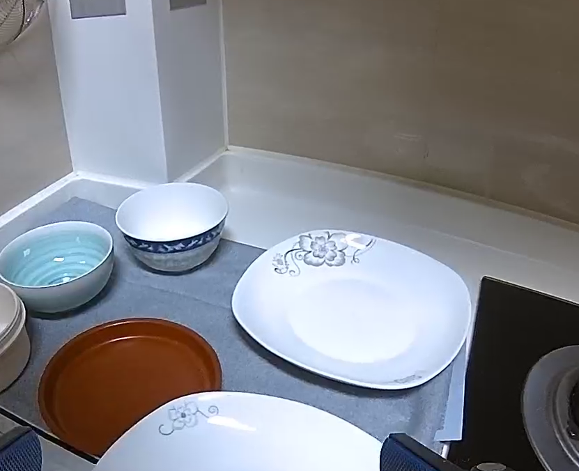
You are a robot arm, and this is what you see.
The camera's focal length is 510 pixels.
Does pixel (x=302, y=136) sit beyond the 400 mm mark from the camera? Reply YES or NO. YES
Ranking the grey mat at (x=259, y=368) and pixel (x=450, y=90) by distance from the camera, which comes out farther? pixel (x=450, y=90)
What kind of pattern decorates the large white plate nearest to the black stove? A grey floral pattern
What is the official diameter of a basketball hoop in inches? 18 inches
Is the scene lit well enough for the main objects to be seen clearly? Yes, the scene is well lit and the main objects are clearly visible.
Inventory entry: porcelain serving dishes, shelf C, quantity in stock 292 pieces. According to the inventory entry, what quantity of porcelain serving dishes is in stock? 292 pieces
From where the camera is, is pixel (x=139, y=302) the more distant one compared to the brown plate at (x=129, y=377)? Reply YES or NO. YES
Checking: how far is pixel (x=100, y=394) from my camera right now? 377 mm
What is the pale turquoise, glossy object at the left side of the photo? A bowl
